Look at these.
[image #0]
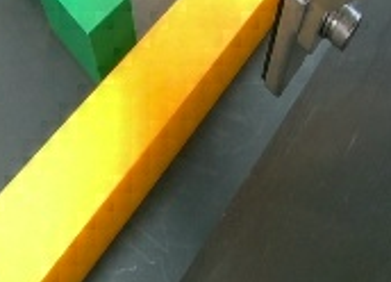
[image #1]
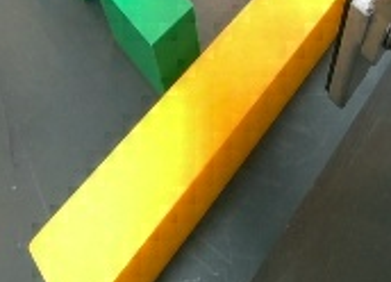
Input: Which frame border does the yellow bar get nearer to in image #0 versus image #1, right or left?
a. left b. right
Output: a
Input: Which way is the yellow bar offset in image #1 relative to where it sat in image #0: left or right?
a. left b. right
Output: b
